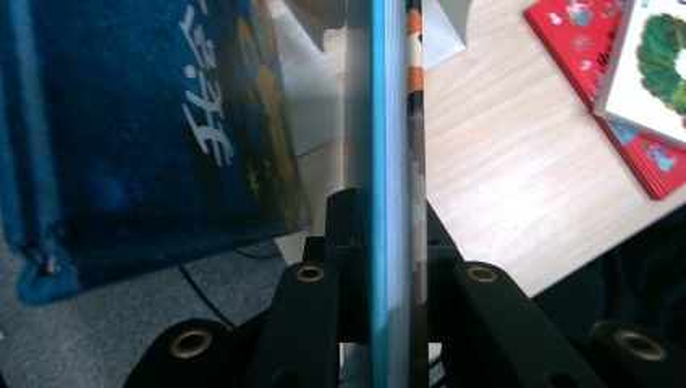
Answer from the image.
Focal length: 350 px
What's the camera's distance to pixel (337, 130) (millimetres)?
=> The camera is 349 mm from pixel (337, 130).
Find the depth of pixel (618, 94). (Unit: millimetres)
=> Approximately 352 mm.
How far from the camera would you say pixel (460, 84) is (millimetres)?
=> Approximately 365 mm.
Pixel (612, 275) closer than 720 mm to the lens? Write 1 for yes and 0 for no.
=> 1
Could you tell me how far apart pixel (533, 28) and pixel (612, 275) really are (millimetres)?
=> roughly 318 mm
